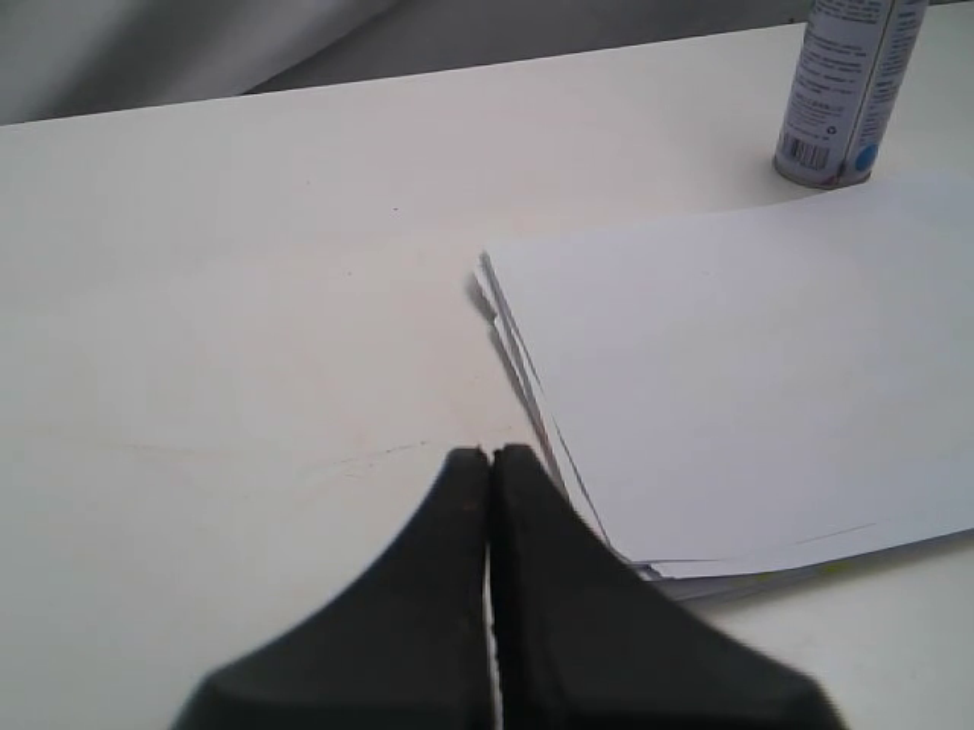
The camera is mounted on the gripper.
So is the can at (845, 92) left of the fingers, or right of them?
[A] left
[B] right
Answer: B
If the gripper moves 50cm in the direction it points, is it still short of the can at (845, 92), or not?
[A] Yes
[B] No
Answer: B
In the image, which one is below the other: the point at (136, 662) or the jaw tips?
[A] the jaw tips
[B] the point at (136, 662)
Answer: B
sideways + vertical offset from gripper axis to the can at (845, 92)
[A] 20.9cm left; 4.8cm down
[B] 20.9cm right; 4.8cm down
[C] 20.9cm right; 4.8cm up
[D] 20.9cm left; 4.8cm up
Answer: C
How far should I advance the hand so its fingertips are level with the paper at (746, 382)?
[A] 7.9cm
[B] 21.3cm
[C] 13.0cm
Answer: B
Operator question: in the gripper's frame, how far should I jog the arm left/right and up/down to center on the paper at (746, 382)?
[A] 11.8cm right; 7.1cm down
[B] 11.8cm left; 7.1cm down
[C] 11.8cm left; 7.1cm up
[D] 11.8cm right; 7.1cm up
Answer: A
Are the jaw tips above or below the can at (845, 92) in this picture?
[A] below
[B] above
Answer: A
